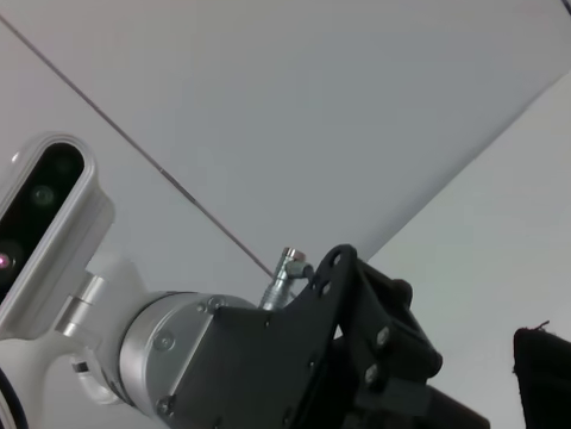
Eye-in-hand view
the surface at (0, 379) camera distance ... 14.7 inches.
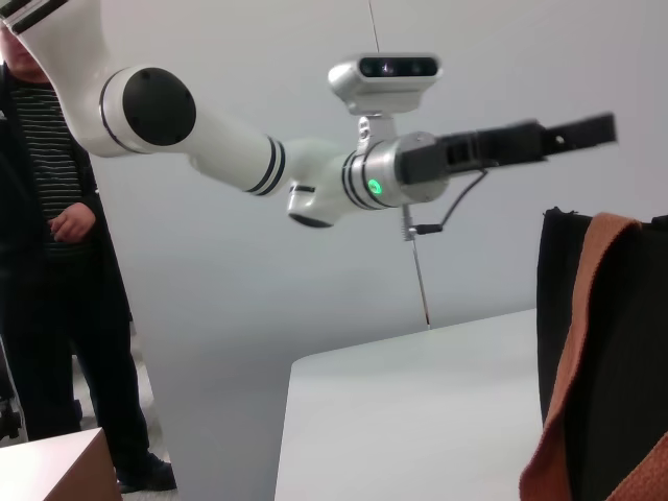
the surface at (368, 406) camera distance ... 25.6 inches.
